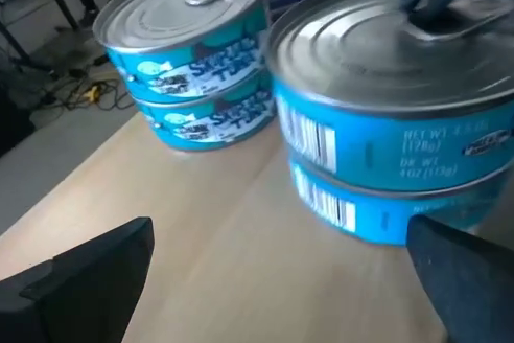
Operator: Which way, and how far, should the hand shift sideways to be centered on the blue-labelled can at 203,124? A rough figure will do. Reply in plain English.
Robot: Estimate: 3 cm left.
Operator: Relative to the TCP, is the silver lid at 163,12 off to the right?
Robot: No
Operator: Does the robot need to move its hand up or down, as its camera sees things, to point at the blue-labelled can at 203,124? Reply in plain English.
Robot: Nudge it up.
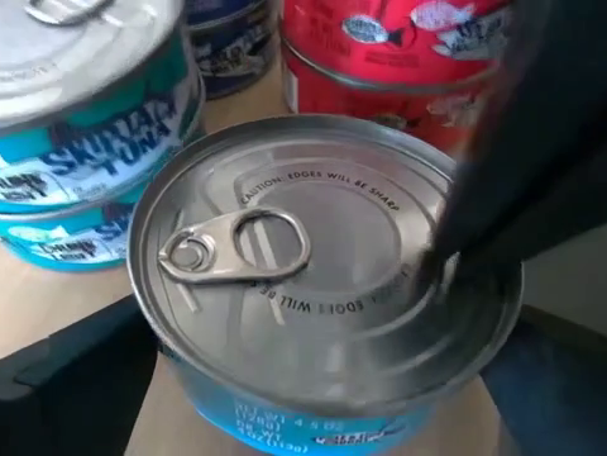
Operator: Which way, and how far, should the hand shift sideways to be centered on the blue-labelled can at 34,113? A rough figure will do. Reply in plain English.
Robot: Estimate: 6 cm left.
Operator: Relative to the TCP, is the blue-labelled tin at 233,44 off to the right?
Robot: No
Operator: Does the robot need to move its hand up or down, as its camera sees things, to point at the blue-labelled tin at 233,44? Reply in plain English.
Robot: Nudge it up.
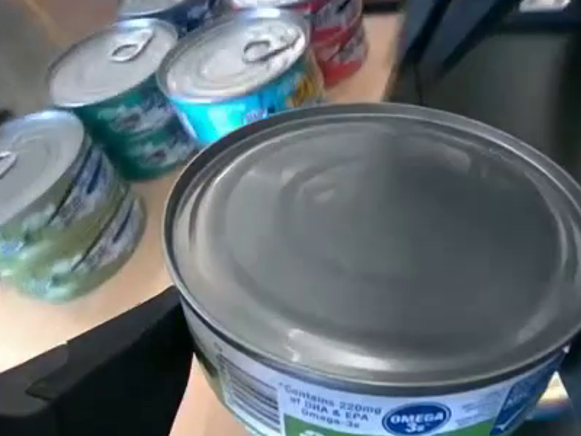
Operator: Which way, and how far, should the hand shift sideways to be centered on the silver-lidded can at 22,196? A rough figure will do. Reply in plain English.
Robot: Estimate: 15 cm left.
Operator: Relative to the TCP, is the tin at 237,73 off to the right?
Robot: No
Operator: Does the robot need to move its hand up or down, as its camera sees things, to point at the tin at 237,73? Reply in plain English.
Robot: Nudge it up.
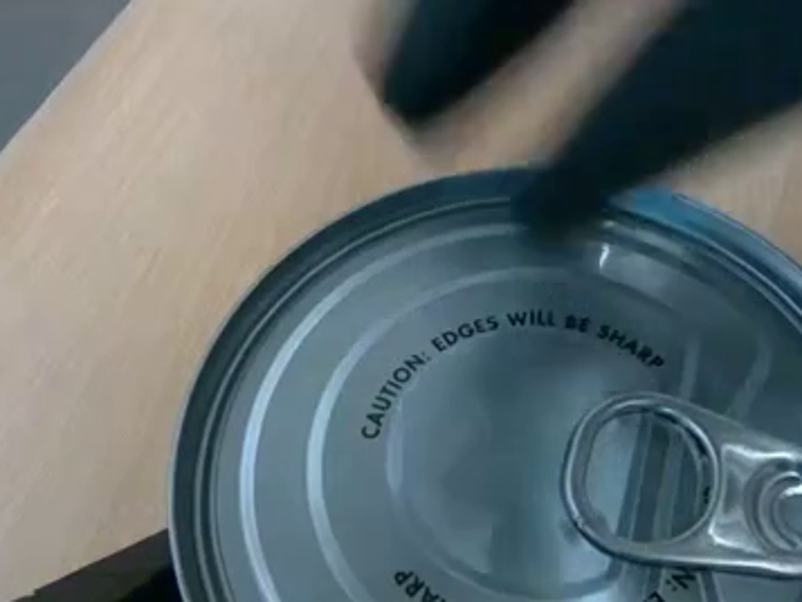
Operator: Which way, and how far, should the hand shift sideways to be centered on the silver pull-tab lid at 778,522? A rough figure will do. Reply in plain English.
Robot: Estimate: 2 cm right.
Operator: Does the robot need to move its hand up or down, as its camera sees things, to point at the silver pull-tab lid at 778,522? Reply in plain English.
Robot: Nudge it up.
